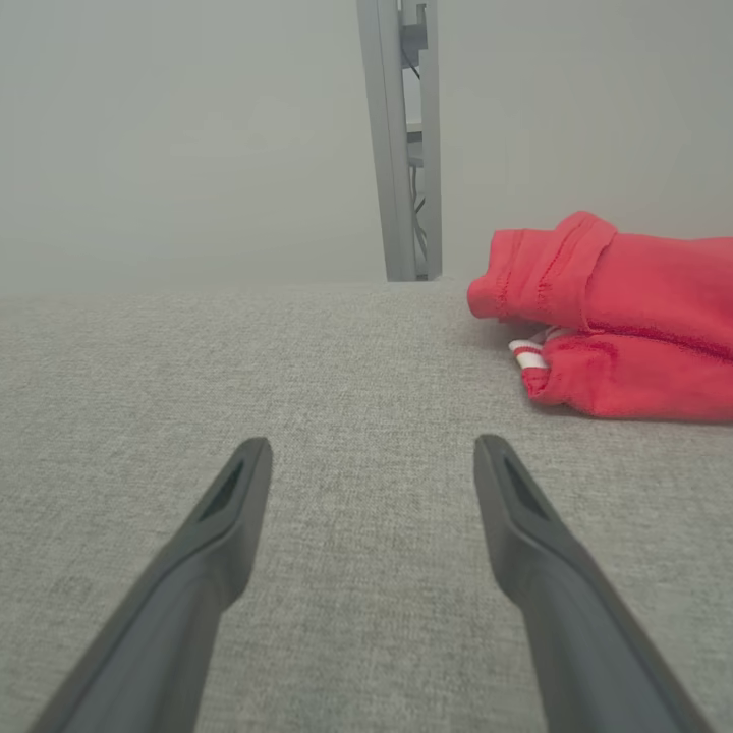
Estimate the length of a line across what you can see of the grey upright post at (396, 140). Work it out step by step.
Actual span ≈ 6.7 cm
Endpoints: (373, 141), (439, 139)
Apparent span = √((439 − 373)² + (141 − 139)²) = 66 px
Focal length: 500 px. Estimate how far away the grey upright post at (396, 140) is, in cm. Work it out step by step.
Depth = focal length × actual span ÷ apparent span = 500 × 6.7 ÷ 66 = 50.8 cm
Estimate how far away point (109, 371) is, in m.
0.22
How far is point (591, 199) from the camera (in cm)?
50.3
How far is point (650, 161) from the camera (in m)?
0.47
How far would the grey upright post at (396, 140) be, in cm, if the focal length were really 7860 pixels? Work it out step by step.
Depth = focal length × actual span ÷ apparent span = 7860 × 6.7 ÷ 66 = 797.9 cm
